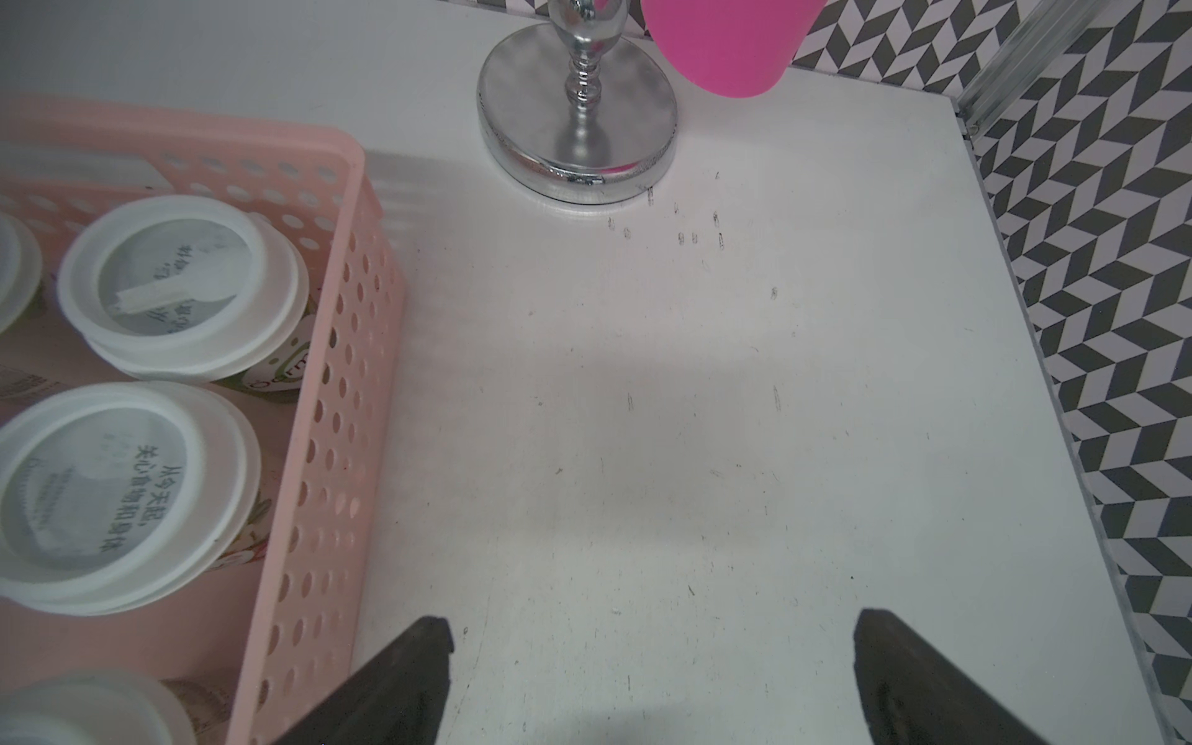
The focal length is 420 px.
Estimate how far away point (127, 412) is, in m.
0.147
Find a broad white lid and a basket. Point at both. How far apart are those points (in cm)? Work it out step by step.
Broad white lid: pixel (163, 236), depth ≈ 16.7 cm
Basket: pixel (287, 172), depth ≈ 18.7 cm
Offset in the image plane ≈ 4.8 cm
Depth offset = 18.7 − 16.7 = 2.0 cm
Total distance = √(offset in the image plane² + depth offset²) = √(4.8² + 2.0²) = 5.2 cm
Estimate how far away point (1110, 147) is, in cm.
36.8
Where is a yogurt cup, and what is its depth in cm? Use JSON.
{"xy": [134, 495], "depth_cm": 14.4}
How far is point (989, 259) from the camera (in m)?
0.364
